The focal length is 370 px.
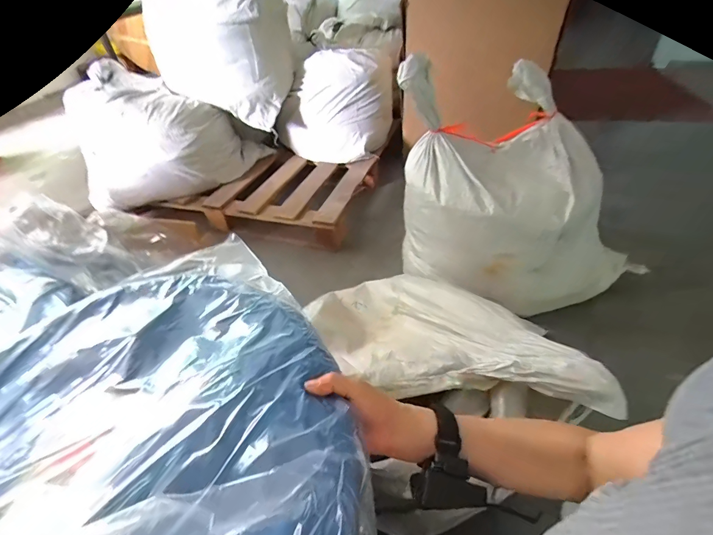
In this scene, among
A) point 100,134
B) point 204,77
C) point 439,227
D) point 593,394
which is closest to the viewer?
point 593,394

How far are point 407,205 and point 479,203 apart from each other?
0.338m

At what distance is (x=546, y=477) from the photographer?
37.4 centimetres

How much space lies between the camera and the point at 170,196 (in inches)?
62.25

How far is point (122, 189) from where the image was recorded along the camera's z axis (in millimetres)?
1522

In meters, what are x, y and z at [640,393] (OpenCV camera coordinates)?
(0.937, 0.415, 1.227)

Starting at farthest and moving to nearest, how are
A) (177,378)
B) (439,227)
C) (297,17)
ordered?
1. (297,17)
2. (439,227)
3. (177,378)

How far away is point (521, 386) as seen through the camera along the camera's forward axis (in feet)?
2.375

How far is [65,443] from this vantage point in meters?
0.394

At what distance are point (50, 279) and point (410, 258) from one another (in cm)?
95.3

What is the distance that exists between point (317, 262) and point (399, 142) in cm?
69.8

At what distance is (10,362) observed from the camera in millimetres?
506

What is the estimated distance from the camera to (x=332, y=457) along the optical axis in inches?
12.57

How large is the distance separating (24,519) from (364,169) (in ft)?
4.984

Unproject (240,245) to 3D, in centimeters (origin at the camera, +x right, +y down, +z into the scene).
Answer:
(-20.5, -3.8, 65.6)

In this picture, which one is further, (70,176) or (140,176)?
(70,176)

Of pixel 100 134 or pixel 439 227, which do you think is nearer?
pixel 439 227

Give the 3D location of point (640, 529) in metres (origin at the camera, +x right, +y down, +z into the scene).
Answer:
(0.156, 0.143, 0.204)

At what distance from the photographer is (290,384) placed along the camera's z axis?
0.383 meters

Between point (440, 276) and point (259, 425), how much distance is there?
3.005 ft

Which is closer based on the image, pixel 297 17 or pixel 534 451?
pixel 534 451

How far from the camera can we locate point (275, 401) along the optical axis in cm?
36.9

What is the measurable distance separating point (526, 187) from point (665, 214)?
0.564 metres
